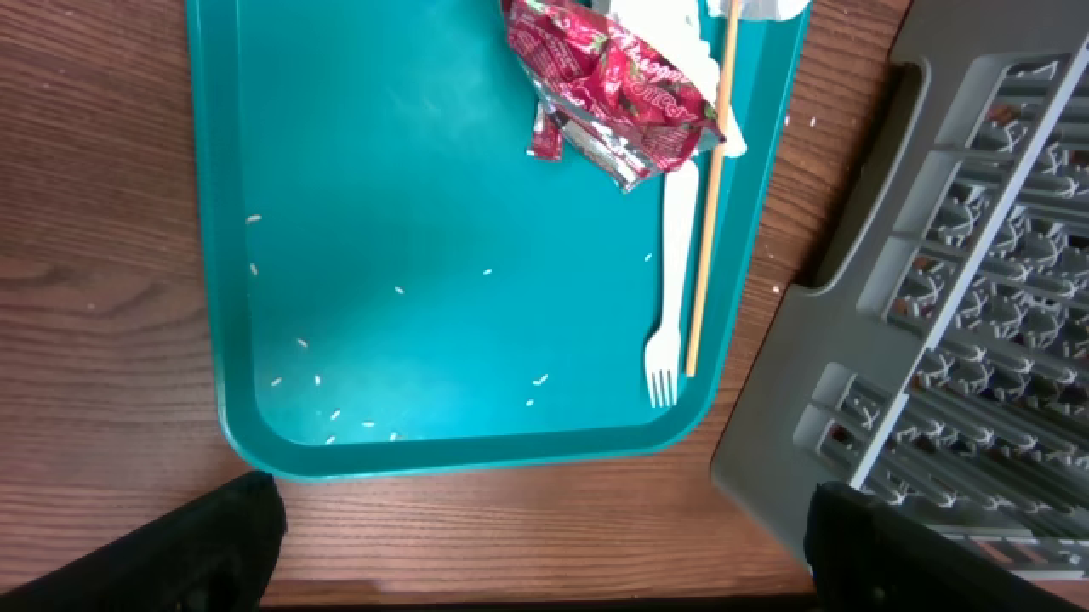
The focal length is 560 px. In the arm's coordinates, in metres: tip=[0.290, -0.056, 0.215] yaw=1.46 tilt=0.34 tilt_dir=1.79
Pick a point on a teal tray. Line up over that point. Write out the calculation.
Teal tray: pixel (364, 101)
Going straight down, the gripper lands at: (412, 235)
Gap right in the picture: about -0.018 m
Gap up in the picture: about 0.066 m
Picture right, in the arm's axes = (cos(yaw), sin(yaw)) = (cos(1.46), sin(1.46)) = (0.111, 0.994)
Picture up, in the arm's axes = (-sin(yaw), cos(yaw)) = (-0.994, 0.111)
Move = gap right * picture right + gap up * picture up = -0.018 * (0.111, 0.994) + 0.066 * (-0.994, 0.111) = (-0.068, -0.011) m
New position = tip + move = (0.290, -0.056) + (-0.068, -0.011) = (0.222, -0.067) m
Length of the move = sqrt((-0.068)^2 + (-0.011)^2) = 0.069 m
Lined up before the move (within 0.02 m)? 0.069 >= 0.02, so no
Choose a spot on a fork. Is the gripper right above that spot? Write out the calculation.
Fork: pixel (664, 349)
Going straight down, the gripper lands at: (412, 235)
Gap right in the picture: about 0.155 m
Gap up in the picture: about -0.083 m
Picture right, in the arm's axes = (cos(yaw), sin(yaw)) = (cos(1.46), sin(1.46)) = (0.111, 0.994)
Picture up, in the arm's axes = (-sin(yaw), cos(yaw)) = (-0.994, 0.111)
Move = gap right * picture right + gap up * picture up = 0.155 * (0.111, 0.994) + (-0.083) * (-0.994, 0.111) = (0.100, 0.145) m
New position = tip + move = (0.290, -0.056) + (0.100, 0.145) = (0.390, 0.089) m
Length of the move = sqrt(0.100^2 + 0.145^2) = 0.176 m
Lined up (within 0.02 m)? 0.176 >= 0.02, so no
